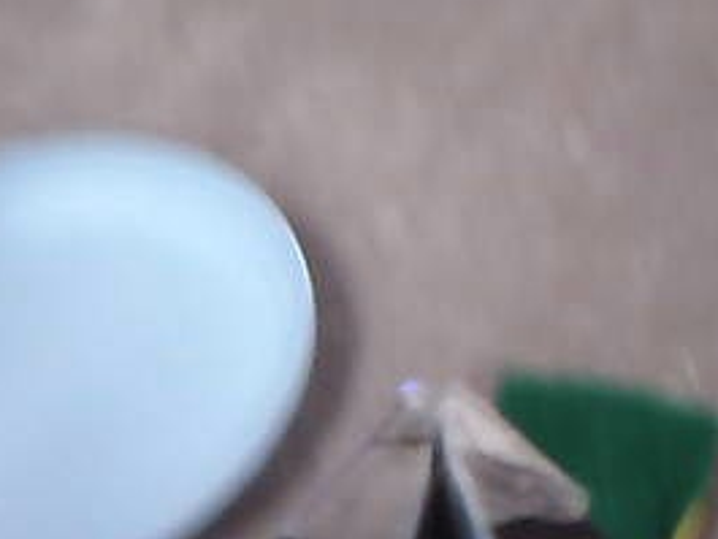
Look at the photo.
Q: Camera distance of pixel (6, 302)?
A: Maybe 463 millimeters.
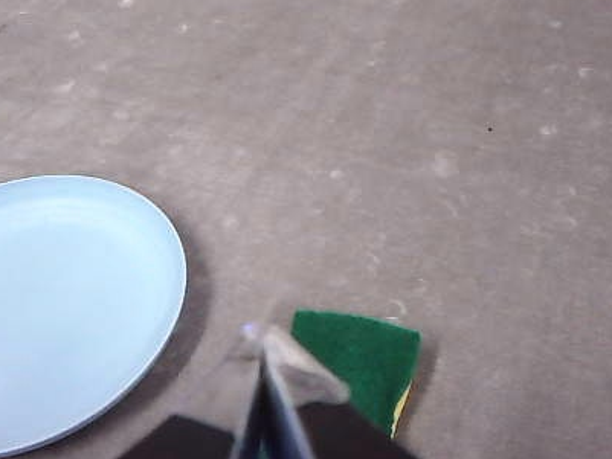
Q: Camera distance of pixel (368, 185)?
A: Maybe 484 millimeters.
